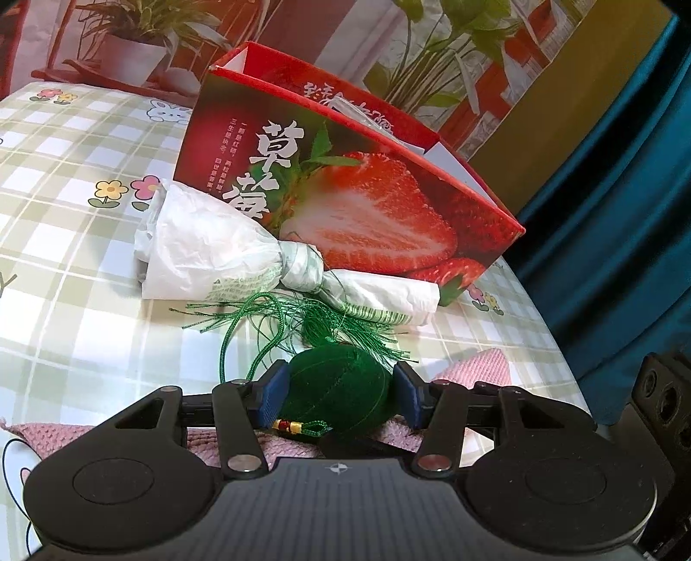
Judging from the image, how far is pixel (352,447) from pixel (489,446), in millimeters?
I get 176 millimeters.
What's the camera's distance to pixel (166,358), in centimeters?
16.2 centimeters.
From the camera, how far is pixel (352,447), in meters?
I'd say 0.138 meters.
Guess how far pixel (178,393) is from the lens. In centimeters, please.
8.8 centimeters.
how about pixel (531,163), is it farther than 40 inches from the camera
no
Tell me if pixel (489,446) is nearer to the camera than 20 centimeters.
no
